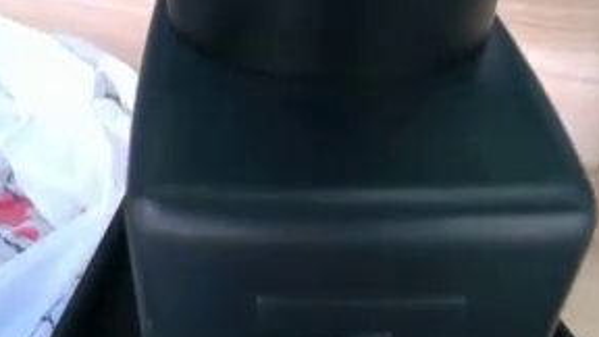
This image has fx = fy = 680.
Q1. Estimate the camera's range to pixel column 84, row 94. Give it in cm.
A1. Pixel column 84, row 94 lies at roughly 45.5 cm from the camera.

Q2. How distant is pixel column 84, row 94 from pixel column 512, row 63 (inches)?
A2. Pixel column 84, row 94 lies at a distance from pixel column 512, row 63 of about 16.7 in.

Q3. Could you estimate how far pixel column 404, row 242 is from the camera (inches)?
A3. Along the camera's viewing axis, pixel column 404, row 242 is 2.1 in out.

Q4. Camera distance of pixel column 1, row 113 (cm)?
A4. The z-distance from the camera to pixel column 1, row 113 is 46.5 cm.

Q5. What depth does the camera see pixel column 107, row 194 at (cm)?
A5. Pixel column 107, row 194 is at a depth of 37.2 cm.

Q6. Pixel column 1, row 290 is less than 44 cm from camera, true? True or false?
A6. true

